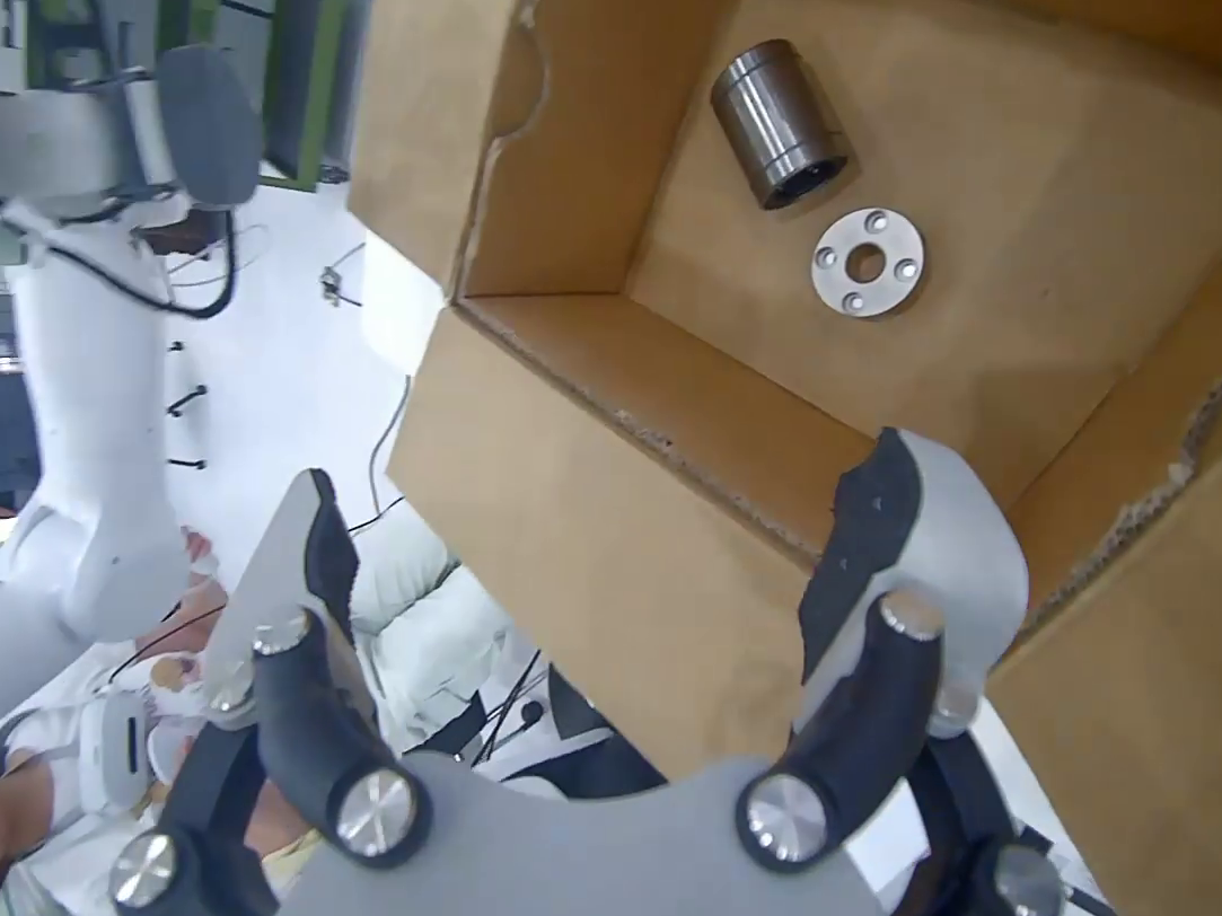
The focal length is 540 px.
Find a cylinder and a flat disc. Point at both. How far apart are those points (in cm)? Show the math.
Cylinder: pixel (782, 139), depth: about 27.2 cm
Flat disc: pixel (869, 262), depth: about 29.6 cm
Difference in the image plane: about 8.0 cm
Depth difference = 29.6 - 27.2 = 2.4 cm
Distance = sqrt(difference in the image plane^2 + depth difference^2) = sqrt(8.0^2 + 2.4^2) = 8.4 cm
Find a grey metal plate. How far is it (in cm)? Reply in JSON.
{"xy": [600, 884], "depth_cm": 5.1}
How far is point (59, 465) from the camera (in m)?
0.357
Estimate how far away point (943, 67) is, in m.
0.253
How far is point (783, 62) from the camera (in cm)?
27.1
